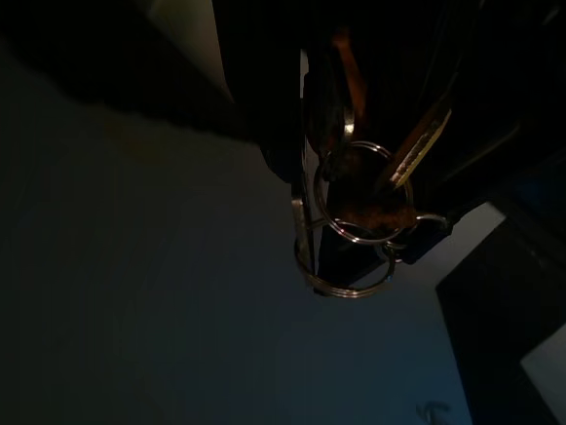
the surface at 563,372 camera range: 790 millimeters
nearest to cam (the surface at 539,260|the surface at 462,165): the surface at 462,165
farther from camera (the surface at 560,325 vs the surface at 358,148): the surface at 560,325
